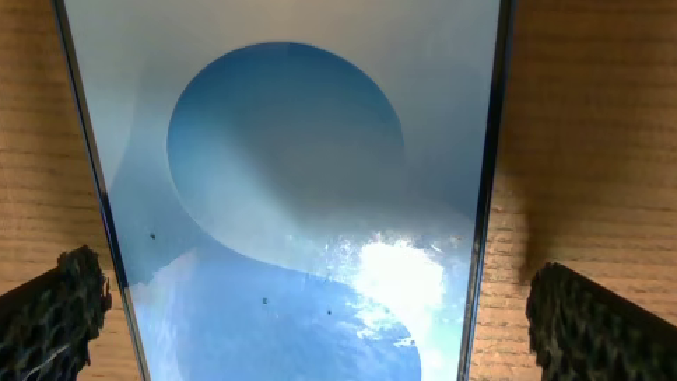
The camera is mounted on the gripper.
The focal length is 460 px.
Operator: Up or down, and how much, to bring the fingers in line with the phone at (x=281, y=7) in the wrist camera picture?
Robot: 58 millimetres up
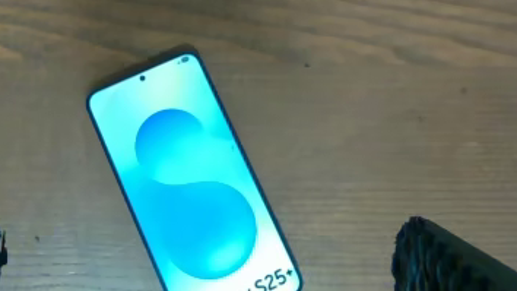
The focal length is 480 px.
Operator: Up or down, and how much, to bring the fingers in line with the phone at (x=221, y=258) in the wrist camera picture?
Robot: 141 millimetres down
